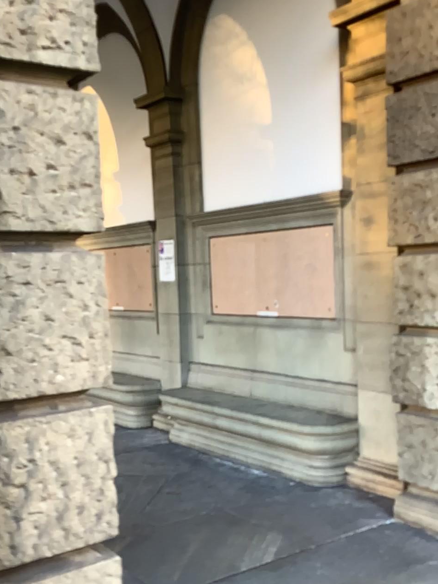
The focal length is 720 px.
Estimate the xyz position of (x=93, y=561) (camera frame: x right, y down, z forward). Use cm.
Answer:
(-41, 88, 237)

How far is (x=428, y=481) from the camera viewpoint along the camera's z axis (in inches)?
175

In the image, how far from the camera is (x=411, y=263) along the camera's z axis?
4.51 meters

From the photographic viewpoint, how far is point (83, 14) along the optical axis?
234 centimetres

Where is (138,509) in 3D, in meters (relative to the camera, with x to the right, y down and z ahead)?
(-0.54, 1.45, 4.81)

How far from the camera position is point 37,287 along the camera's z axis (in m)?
2.28

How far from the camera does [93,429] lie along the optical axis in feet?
7.84

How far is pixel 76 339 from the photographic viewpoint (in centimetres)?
233

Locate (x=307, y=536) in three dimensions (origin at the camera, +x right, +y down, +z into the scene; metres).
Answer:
(0.54, 1.49, 4.32)

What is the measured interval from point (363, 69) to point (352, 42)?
236 mm

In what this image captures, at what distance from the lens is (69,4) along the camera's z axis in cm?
231

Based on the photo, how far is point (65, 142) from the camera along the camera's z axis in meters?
2.31

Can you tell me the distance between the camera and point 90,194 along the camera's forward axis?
7.70 feet
